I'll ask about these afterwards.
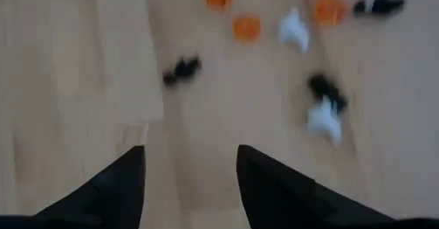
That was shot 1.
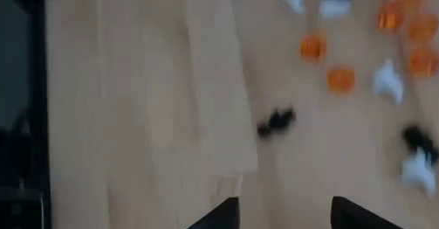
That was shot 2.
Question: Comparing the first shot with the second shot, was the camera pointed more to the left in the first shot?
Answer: no

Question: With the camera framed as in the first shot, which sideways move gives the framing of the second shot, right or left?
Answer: left

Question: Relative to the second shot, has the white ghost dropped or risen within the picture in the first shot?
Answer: risen

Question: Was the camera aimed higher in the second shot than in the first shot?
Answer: yes

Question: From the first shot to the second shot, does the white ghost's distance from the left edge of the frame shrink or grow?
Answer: grow

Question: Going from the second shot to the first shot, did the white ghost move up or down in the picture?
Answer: up

